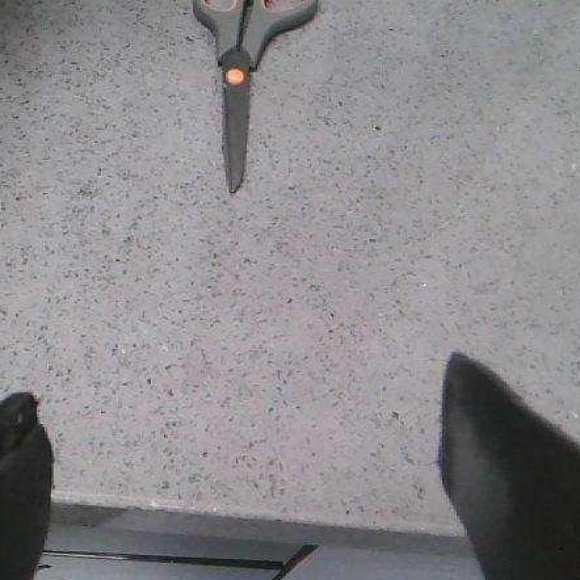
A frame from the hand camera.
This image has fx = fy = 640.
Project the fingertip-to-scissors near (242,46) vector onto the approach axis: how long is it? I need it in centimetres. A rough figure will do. 31
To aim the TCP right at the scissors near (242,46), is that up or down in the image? up
